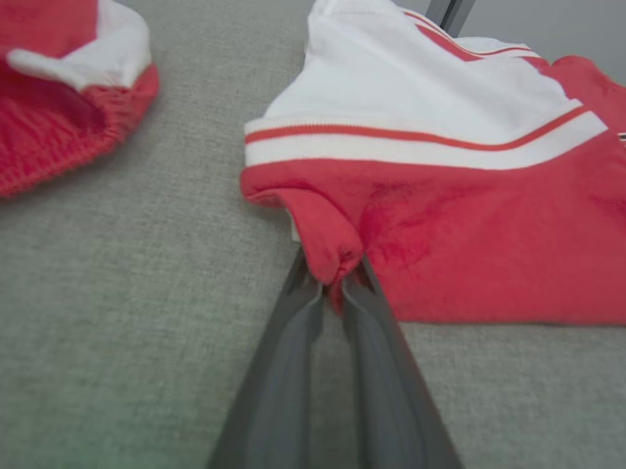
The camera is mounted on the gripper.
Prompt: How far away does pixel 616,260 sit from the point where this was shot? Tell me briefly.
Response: Depth: 11.0 cm.

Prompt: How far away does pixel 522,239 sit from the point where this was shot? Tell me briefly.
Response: Depth: 11.1 cm.

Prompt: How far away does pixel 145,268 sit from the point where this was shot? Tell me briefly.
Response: Depth: 9.1 cm.

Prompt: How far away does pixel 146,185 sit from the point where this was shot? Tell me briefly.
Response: Depth: 10.6 cm.

